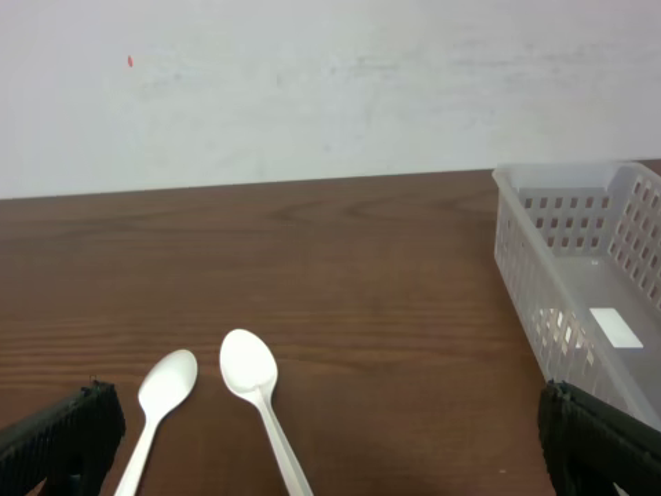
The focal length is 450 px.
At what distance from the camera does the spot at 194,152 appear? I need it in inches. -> roughly 23 inches
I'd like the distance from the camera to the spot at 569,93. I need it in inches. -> roughly 23 inches
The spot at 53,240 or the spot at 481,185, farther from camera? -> the spot at 481,185
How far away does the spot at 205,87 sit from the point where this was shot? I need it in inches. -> roughly 22 inches
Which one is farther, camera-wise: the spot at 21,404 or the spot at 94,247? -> the spot at 94,247
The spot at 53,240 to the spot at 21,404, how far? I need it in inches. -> roughly 10 inches
